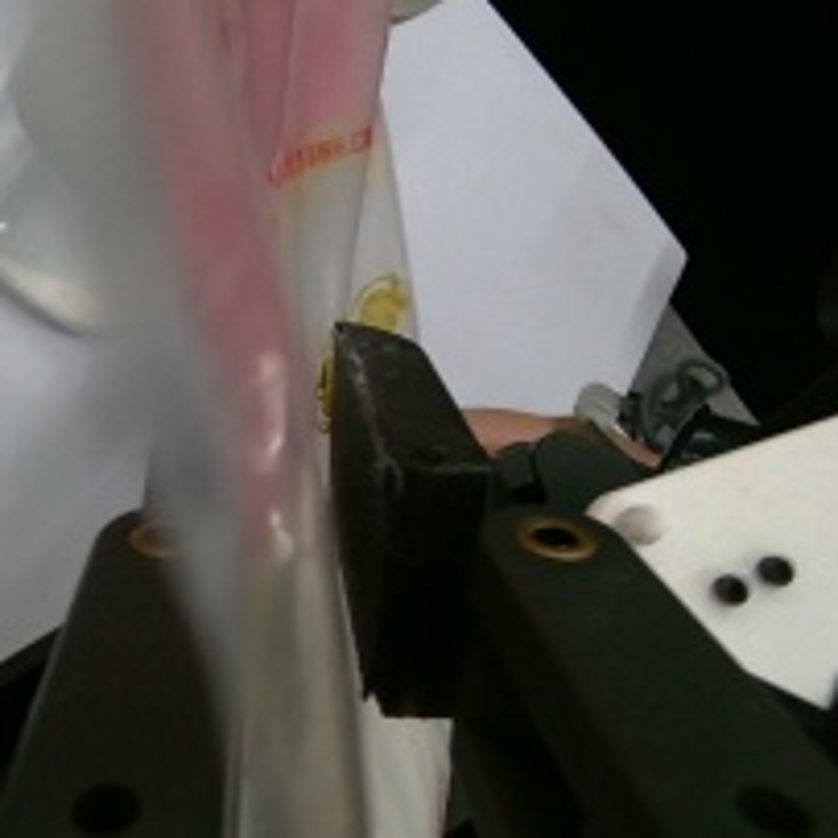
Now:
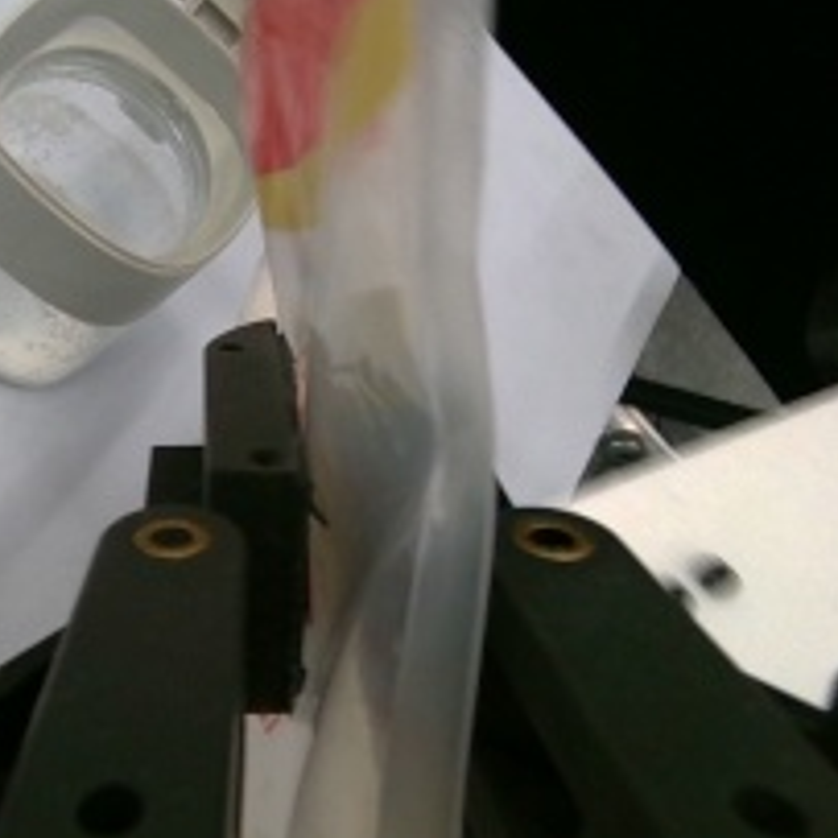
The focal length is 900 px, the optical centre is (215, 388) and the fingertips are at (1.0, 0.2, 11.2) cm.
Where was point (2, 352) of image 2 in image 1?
[59, 294]
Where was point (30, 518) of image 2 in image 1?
[82, 463]
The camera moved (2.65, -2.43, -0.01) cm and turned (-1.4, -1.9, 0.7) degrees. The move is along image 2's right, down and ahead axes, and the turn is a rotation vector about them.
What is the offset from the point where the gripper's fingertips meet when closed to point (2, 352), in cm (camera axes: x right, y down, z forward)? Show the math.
In image 1: (59, 294)
Lens distortion: small
Corrected for the turn = (59, 294) rotated by (1.4, 1.9, -0.7) degrees = (88, 274)
Shift in x = 88 - 2 = 86 px
Pixels from centre = 88 - 215 = -127 px
Depth = (focal length * move right - pixels from centre * move ahead) / shift = (900 * 2.65 - (-127) * (-0.01)) / 86 = (2385 - 1.27) / 86 = 2383.73 / 86 = 27.7 cm
Right of the camera = (x - centre x) * depth / focal length = (2 - 215) * 27.7 / 900 = -6.6 cm
Down from the camera = (y - centre y) * depth / focal length = (352 - 388) * 27.7 / 900 = -1.1 cm
From the fingertips = (right, down, depth) - fingertips = (-6.6, -1.1, 27.7) - (1.0, 0.2, 11.2) = (-7.6, -1.3, 16.5) cm
Between the fingers? no
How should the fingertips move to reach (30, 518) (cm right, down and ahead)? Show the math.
In image 1: (82, 463)
Lens distortion: small
Corrected for the turn = (82, 463) rotated by (1.4, 1.9, -0.7) degrees = (113, 442)
Shift in x = 113 - 30 = 83 px
Pixels from centre = 113 - 215 = -102 px
Depth = (focal length * move right - pixels from centre * move ahead) / shift = (900 * 2.65 - (-102) * (-0.01)) / 83 = (2385 - 1.02) / 83 = 2383.98 / 83 = 28.7 cm
Right of the camera = (x - centre x) * depth / focal length = (30 - 215) * 28.7 / 900 = -5.9 cm
Down from the camera = (y - centre y) * depth / focal length = (518 - 388) * 28.7 / 900 = 4.1 cm
From the fingertips = (right, down, depth) - fingertips = (-5.9, 4.1, 28.7) - (1.0, 0.2, 11.2) = (-6.9, 3.9, 17.5) cm
Between the fingers? no
